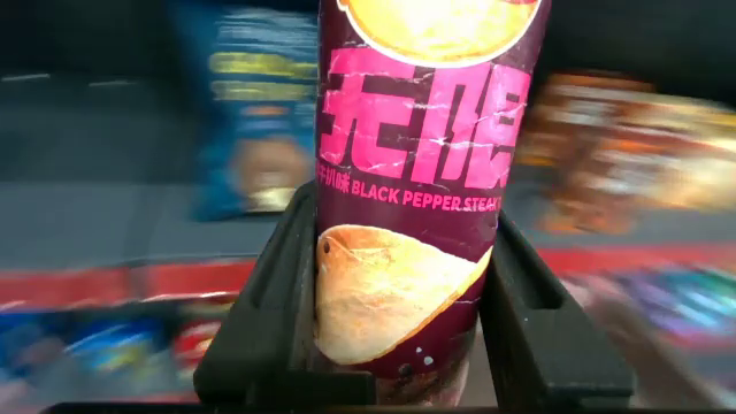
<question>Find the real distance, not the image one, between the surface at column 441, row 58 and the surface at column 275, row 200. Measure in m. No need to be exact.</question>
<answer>0.37 m</answer>
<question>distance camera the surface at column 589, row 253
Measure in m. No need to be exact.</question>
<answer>0.56 m</answer>
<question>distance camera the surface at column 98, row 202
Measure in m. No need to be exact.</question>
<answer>0.45 m</answer>
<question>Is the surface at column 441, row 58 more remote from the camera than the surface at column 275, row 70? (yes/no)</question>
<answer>no</answer>
